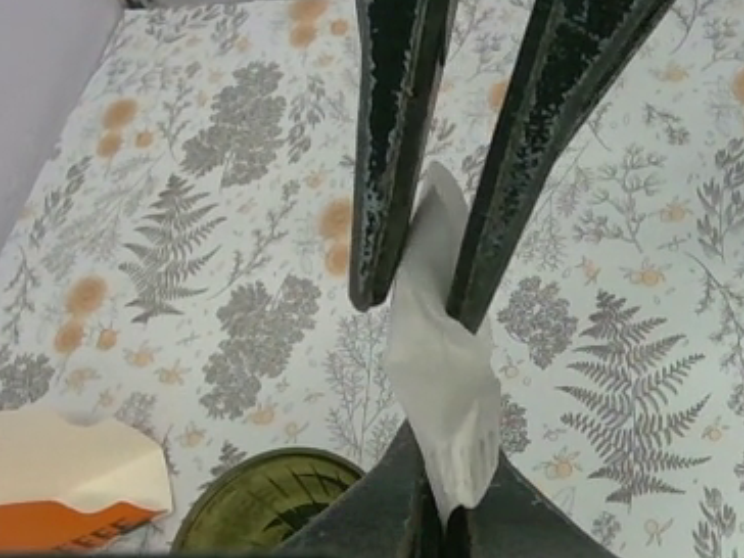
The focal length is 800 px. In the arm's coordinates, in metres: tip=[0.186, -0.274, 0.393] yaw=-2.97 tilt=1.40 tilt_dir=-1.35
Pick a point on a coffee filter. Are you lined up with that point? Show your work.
Coffee filter: at (440, 358)
Where the gripper would land if lowered straight down: (444, 420)
Offset right in the image ≈ 0.012 m
Offset up in the image ≈ -0.008 m (measured in the arm's xy plane; from this camera angle, the point appears above the landing spot)
Image right, in the arm's axes = (cos(yaw), sin(yaw)) = (cos(-2.97), sin(-2.97)) = (-0.985, -0.171)
Image up, in the arm's axes = (-sin(yaw), cos(yaw)) = (0.171, -0.985)
Move = offset right × image right + offset up × image up = 0.012 × (-0.985, -0.171) + (-0.008) × (0.171, -0.985) = (-0.013, 0.006) m
Goal = tip + move = (0.186, -0.274) + (-0.013, 0.006) = (0.173, -0.268) m
Length of the move = √((-0.013)² + 0.006²) = 0.014 m
Lined up (within 0.02 m)? 0.014 < 0.02, so yes
